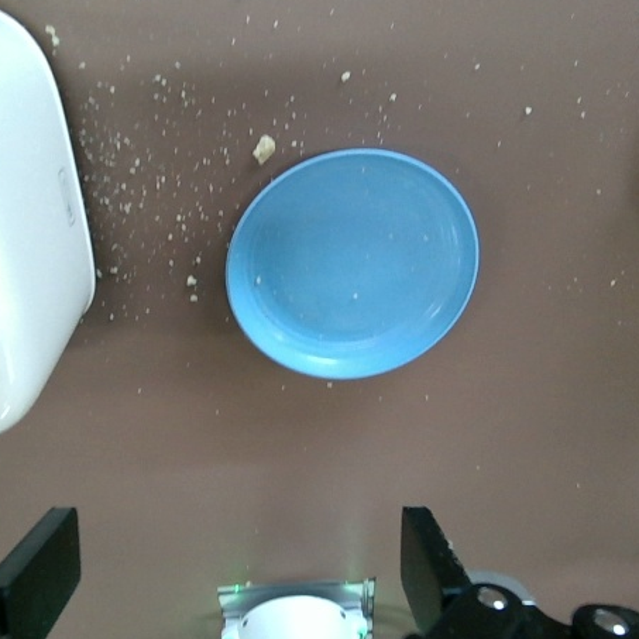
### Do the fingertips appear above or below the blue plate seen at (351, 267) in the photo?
The fingertips appear below the blue plate seen at (351, 267) in the photo.

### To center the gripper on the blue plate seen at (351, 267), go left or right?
Right, no doubt.

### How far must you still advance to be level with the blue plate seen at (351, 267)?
About 28.5 cm along the axis.

